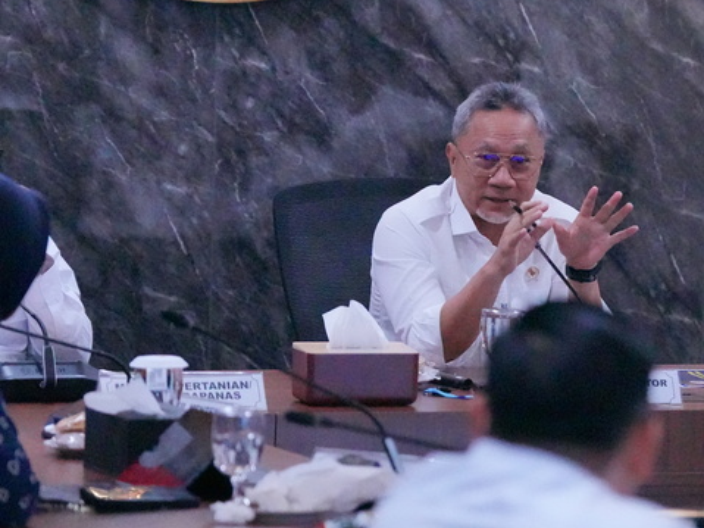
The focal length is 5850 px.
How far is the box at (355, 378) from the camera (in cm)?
975.1
